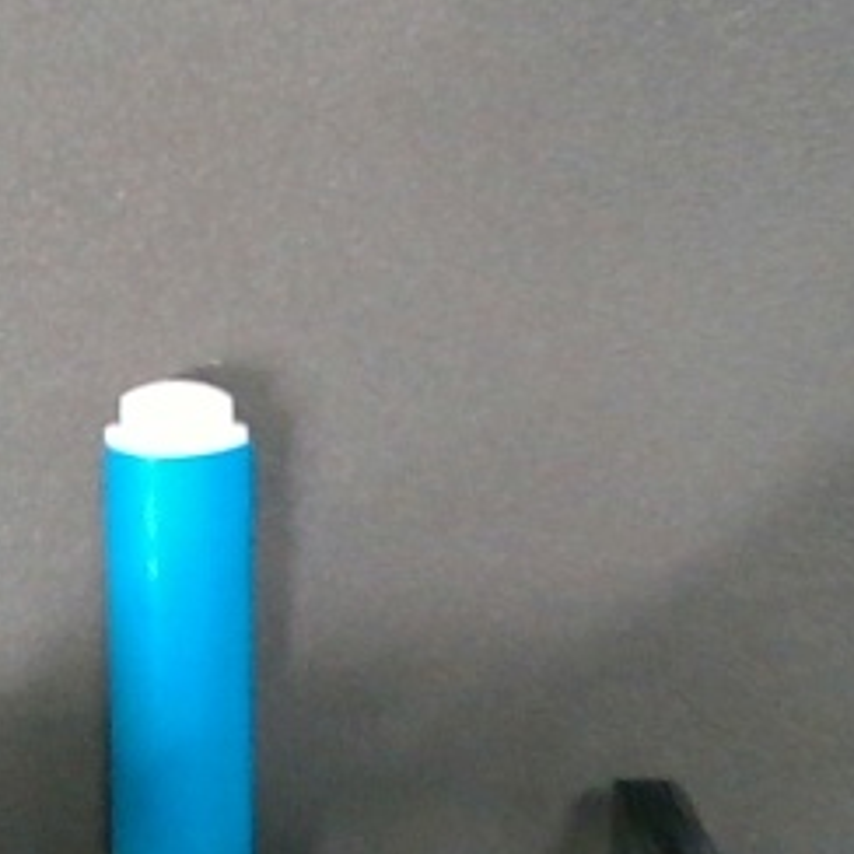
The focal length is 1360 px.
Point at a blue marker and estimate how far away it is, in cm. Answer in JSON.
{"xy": [183, 708], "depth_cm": 14.2}
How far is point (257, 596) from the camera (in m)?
0.153
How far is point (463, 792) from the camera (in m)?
0.154
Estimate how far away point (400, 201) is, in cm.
14.7
